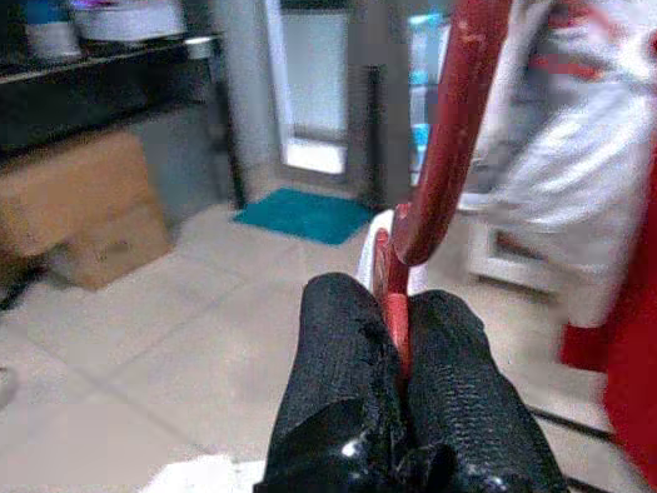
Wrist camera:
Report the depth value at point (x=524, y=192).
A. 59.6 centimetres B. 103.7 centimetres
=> A. 59.6 centimetres
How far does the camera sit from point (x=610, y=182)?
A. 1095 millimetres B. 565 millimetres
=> B. 565 millimetres
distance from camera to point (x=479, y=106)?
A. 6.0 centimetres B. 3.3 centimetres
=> A. 6.0 centimetres
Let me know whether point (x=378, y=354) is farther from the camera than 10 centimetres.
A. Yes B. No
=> B. No
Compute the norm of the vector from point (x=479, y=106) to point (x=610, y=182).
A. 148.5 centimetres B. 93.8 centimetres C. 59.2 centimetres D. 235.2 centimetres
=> C. 59.2 centimetres
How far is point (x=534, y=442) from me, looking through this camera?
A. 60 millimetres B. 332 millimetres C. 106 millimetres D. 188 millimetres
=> A. 60 millimetres
